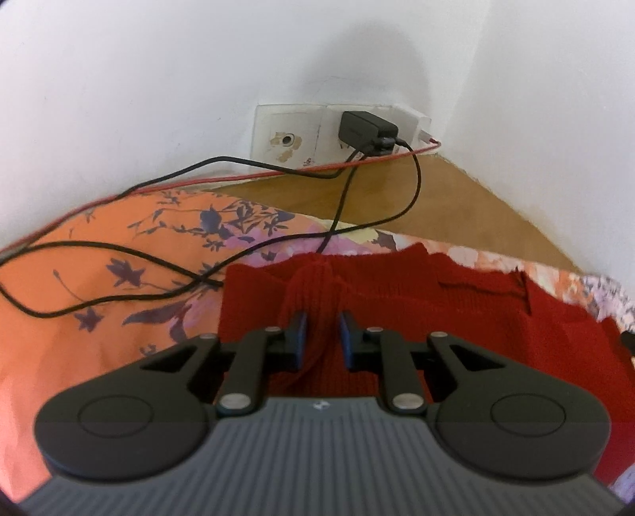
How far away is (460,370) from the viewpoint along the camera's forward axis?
6.8 cm

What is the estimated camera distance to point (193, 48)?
20.6cm

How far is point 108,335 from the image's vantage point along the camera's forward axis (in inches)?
6.26

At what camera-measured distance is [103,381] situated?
55 millimetres

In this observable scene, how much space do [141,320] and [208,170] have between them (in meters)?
0.174

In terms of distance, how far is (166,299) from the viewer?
0.639 feet

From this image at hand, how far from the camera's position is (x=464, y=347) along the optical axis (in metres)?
0.082

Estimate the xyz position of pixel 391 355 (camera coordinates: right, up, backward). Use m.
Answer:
(0.021, -0.033, -0.083)

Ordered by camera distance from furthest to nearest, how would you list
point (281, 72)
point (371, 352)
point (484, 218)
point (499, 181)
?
point (499, 181), point (484, 218), point (281, 72), point (371, 352)

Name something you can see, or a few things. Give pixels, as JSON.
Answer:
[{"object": "red knitted garment", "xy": [457, 318]}]

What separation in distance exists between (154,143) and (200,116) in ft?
0.177

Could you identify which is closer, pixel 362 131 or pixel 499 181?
pixel 362 131

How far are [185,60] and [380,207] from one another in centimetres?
28.1

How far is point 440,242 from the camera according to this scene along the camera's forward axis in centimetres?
31.7

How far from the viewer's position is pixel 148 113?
0.724 ft

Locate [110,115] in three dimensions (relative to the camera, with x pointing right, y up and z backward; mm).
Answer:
(-191, 117, -195)

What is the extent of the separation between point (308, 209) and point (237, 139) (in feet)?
0.370

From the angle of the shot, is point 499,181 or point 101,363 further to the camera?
point 499,181
